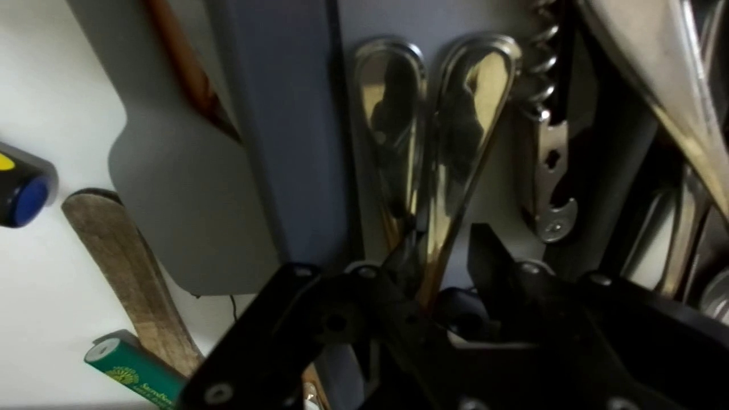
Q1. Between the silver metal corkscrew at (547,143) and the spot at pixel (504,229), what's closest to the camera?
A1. the silver metal corkscrew at (547,143)

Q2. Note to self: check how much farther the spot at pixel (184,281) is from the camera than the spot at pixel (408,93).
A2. approximately 5.5cm

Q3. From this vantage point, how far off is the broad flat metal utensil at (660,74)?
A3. approximately 11.4cm

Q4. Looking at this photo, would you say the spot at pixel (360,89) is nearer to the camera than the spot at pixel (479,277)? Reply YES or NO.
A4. YES

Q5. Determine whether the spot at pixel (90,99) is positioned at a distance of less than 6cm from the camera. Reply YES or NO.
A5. NO

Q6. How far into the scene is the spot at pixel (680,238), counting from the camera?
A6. approximately 15.6cm

